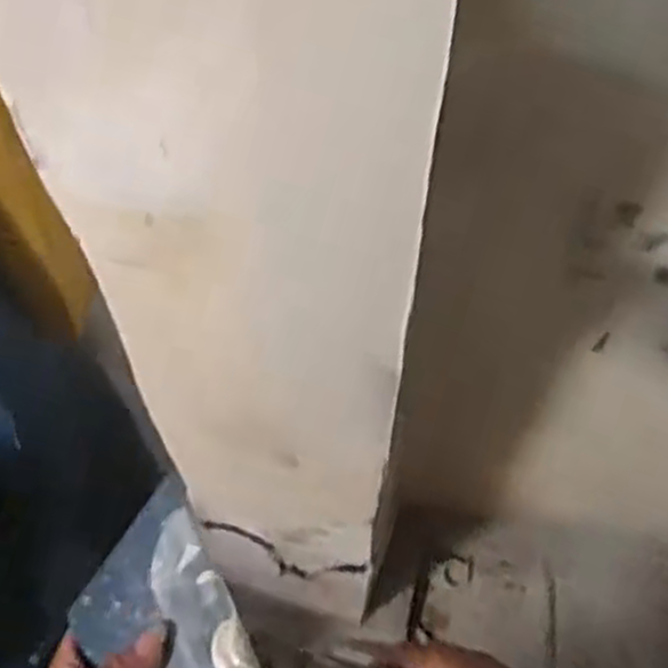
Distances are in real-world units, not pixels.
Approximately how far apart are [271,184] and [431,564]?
120.5 centimetres

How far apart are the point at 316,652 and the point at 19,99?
4.169ft

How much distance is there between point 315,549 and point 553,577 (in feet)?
1.872

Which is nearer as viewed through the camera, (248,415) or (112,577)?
(112,577)

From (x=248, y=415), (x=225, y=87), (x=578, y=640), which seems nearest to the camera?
(x=225, y=87)

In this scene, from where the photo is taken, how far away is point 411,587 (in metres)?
1.525

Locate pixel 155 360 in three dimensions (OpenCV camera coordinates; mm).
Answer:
(-130, 19, 640)

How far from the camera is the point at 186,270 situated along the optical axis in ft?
1.671

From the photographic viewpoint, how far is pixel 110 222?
46.9 cm

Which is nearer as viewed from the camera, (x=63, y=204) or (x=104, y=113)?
(x=104, y=113)

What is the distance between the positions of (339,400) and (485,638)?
1.004m

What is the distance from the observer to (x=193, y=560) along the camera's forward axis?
469 millimetres

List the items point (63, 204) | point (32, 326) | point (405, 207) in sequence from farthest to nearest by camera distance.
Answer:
point (32, 326) → point (63, 204) → point (405, 207)

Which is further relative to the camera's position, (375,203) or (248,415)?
(248,415)

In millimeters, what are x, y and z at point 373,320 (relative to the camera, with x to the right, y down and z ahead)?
(23, -9, 518)

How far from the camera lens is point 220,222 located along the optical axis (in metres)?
0.460

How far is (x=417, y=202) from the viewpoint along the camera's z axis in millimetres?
402

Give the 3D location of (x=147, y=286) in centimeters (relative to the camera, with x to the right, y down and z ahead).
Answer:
(-11.5, -3.0, 53.8)

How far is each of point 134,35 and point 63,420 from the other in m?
0.622

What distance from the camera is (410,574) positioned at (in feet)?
5.008

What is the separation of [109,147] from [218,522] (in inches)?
26.14

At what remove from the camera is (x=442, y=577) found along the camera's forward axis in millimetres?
1518

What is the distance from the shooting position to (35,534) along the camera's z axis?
35.50 inches
